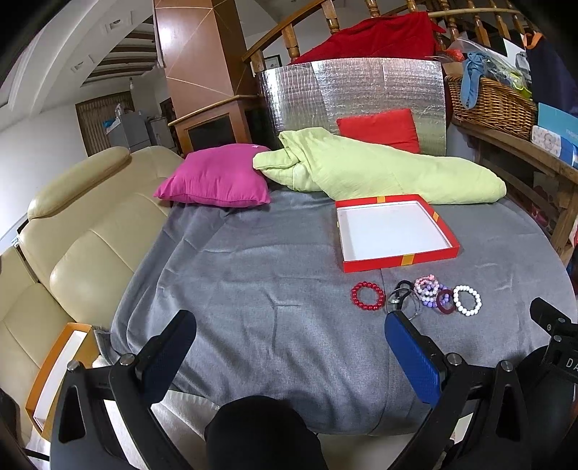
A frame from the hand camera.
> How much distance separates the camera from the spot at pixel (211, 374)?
~32.2 centimetres
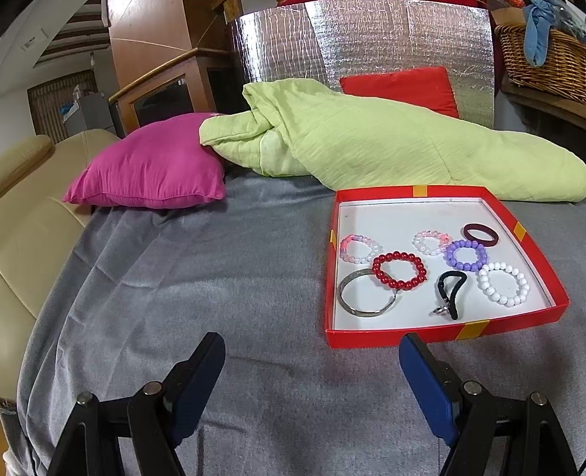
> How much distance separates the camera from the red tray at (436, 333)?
~18.8 centimetres
